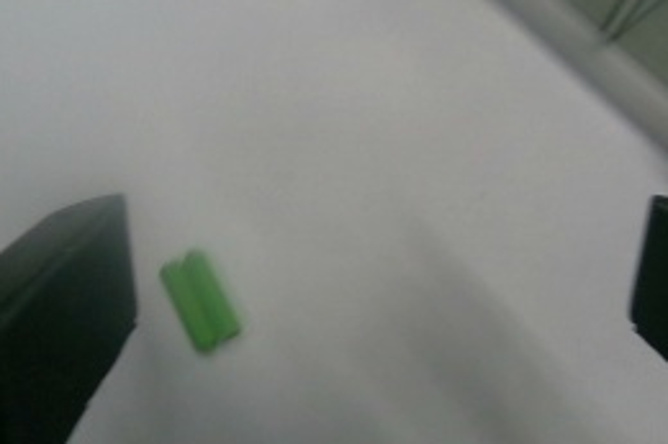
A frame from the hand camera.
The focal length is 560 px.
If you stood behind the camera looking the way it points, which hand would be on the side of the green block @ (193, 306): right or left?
left
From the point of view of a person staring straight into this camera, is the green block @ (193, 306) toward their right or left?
right
